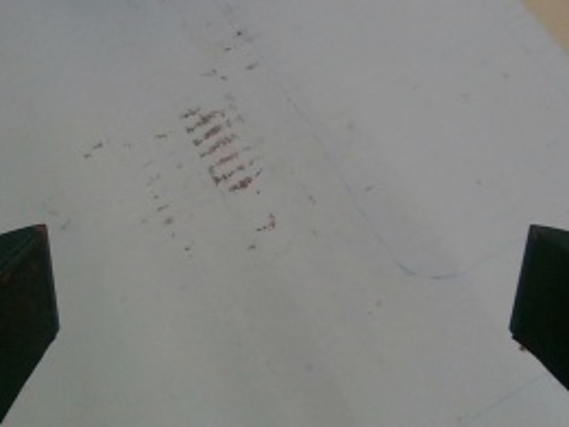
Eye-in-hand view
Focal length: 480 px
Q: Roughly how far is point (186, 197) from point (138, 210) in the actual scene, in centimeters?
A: Around 3.3 cm, point to point.
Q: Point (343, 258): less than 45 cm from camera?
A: yes
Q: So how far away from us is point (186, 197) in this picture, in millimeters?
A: The depth is 313 mm.
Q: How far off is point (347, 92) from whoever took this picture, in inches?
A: Close to 13.8 in.
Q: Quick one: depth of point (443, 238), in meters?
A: Roughly 0.318 m.
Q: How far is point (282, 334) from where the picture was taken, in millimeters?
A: Point (282, 334) sits about 289 mm away.
